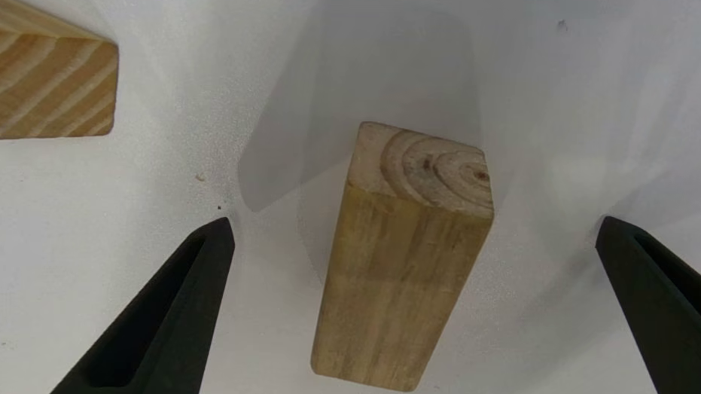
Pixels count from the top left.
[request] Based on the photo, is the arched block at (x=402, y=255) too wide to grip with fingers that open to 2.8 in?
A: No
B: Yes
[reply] A: No
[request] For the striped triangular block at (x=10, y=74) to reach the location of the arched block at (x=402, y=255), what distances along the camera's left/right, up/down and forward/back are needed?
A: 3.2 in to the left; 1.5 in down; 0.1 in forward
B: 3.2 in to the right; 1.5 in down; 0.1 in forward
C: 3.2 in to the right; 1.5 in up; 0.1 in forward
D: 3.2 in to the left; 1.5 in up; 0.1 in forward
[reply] B: 3.2 in to the right; 1.5 in down; 0.1 in forward
